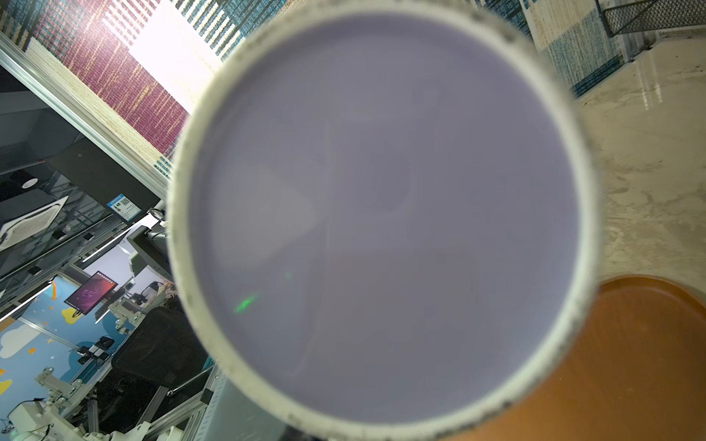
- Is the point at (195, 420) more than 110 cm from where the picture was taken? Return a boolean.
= false
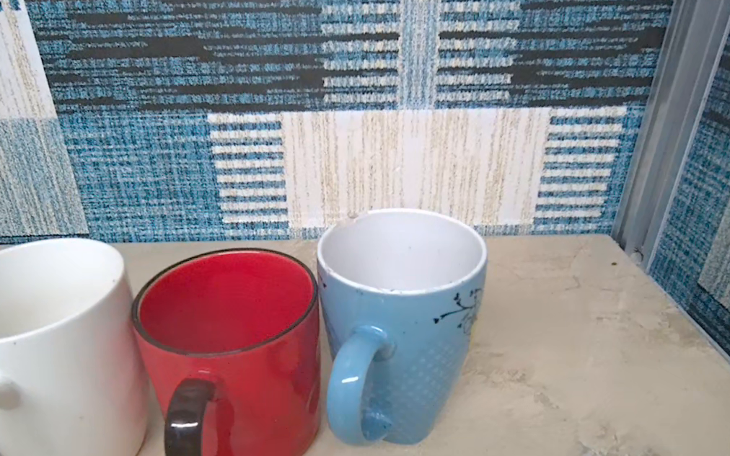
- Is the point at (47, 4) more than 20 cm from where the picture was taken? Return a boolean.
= true
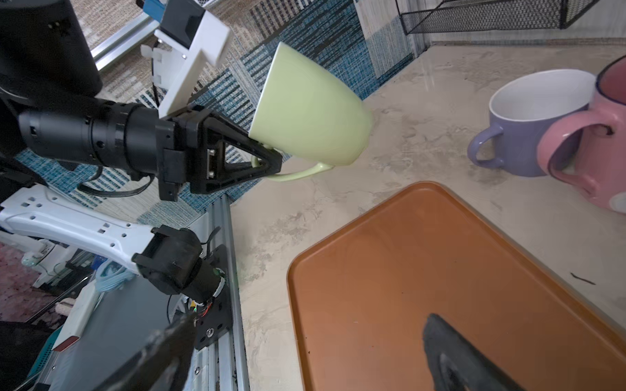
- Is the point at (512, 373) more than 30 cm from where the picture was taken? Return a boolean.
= false
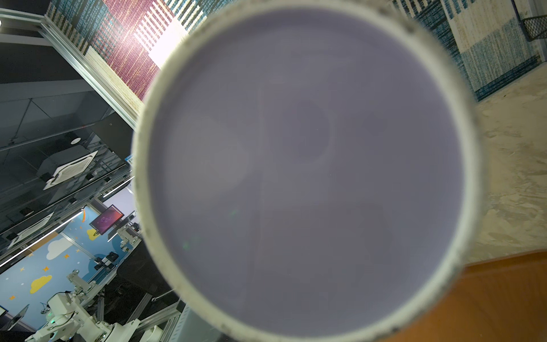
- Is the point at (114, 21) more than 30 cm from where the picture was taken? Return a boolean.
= true
